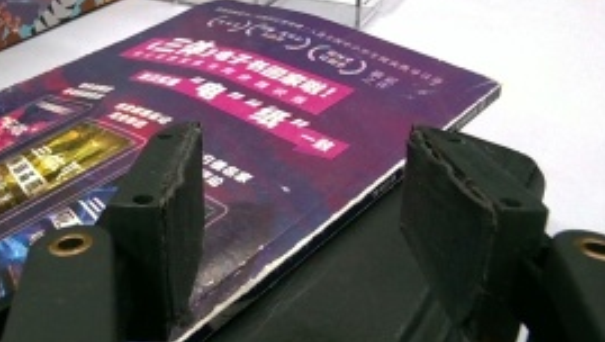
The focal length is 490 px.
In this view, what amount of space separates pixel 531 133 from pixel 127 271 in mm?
229

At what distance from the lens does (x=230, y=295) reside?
129 millimetres

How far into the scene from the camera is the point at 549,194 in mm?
220

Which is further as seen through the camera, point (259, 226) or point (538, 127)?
point (538, 127)

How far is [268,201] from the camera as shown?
15.4cm

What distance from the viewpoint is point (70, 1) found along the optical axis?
1.165 ft

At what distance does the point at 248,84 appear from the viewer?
0.205m

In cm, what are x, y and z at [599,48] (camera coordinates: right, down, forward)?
(18.4, -7.6, 31.3)

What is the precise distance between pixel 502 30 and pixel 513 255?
0.296 meters

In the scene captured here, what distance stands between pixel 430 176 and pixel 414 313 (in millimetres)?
55

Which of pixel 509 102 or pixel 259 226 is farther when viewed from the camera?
pixel 509 102

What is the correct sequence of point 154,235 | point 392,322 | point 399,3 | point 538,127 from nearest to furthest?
point 154,235 → point 392,322 → point 538,127 → point 399,3

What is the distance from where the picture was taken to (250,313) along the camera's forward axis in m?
0.133

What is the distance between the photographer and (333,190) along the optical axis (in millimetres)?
157

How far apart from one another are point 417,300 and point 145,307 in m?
0.083

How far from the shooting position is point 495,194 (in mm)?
77

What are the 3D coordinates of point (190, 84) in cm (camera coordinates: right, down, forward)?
(-4.9, -3.8, 20.8)

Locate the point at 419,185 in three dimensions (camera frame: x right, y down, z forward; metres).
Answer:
(0.023, 0.003, 0.099)

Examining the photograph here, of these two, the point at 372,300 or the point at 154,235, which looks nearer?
the point at 154,235

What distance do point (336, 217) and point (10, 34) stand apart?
0.304 meters

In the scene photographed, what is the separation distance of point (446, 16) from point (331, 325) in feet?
0.924

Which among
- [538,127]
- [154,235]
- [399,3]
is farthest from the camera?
[399,3]

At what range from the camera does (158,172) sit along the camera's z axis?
3.23 inches
